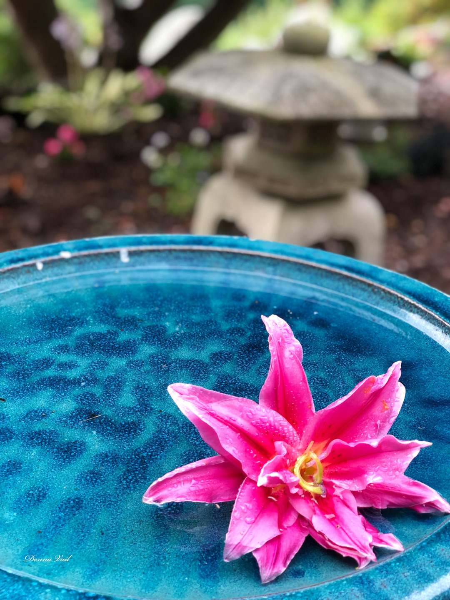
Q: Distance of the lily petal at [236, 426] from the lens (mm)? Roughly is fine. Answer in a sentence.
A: The camera depth at the lily petal at [236, 426] is 515 mm.
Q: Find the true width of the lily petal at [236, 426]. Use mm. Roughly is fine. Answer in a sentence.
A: To grasp the lily petal at [236, 426], the gripper must open about 34 mm.
